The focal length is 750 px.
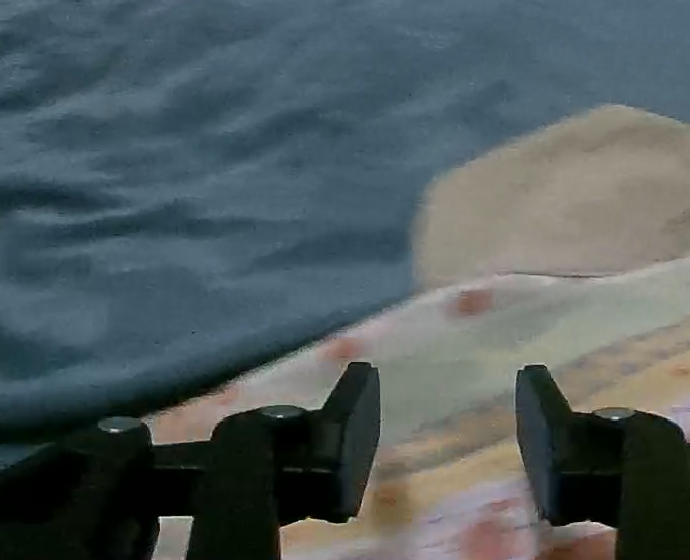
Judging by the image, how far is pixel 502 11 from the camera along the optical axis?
1.082 ft

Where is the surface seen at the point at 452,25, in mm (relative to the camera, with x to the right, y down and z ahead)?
(48, -117, 327)

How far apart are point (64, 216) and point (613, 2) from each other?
0.888ft

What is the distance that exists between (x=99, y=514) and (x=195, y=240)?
202 millimetres

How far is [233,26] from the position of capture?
346 mm

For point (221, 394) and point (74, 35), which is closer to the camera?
point (221, 394)

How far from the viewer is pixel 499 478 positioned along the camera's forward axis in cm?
16.4

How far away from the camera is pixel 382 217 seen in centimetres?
26.6

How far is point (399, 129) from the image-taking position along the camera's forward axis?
292 millimetres

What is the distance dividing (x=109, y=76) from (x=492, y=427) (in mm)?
254

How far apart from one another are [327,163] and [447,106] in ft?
0.178

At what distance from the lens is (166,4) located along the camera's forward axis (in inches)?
14.37

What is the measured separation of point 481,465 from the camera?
0.168m

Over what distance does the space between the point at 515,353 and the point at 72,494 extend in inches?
5.10

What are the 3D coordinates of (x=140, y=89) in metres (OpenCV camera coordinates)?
(-0.096, -0.085, 0.327)

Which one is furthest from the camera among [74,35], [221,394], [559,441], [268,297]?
[74,35]

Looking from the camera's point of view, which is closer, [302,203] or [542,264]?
[542,264]

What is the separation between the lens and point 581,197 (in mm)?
245

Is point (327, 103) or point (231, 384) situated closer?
point (231, 384)

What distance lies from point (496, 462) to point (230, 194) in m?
0.161

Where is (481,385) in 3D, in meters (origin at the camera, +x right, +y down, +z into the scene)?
(0.034, 0.027, 0.183)

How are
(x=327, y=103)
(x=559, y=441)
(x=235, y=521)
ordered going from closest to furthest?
(x=235, y=521)
(x=559, y=441)
(x=327, y=103)

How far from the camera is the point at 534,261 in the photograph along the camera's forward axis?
0.753ft
